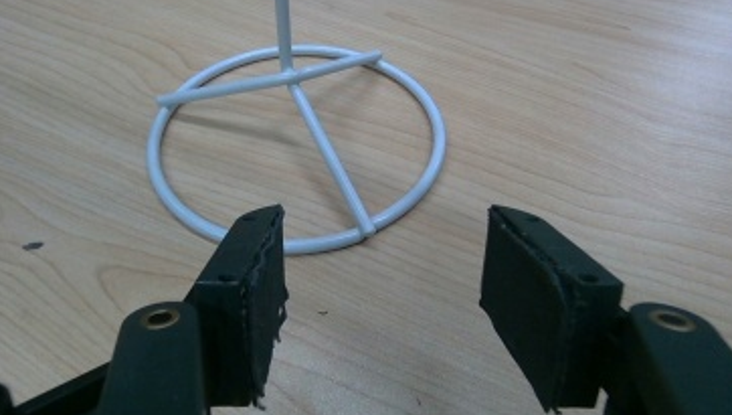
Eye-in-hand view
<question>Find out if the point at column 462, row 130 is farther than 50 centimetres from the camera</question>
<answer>no</answer>
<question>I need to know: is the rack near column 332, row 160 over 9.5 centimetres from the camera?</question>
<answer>yes</answer>
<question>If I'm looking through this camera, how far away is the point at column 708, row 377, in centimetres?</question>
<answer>5.7 centimetres</answer>
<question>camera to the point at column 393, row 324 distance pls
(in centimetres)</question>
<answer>15.0 centimetres</answer>
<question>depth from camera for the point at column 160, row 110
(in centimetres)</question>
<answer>20.6 centimetres</answer>
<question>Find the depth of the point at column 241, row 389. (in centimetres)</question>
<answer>7.3 centimetres</answer>
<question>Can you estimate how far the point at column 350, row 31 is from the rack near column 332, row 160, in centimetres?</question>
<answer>12.7 centimetres</answer>
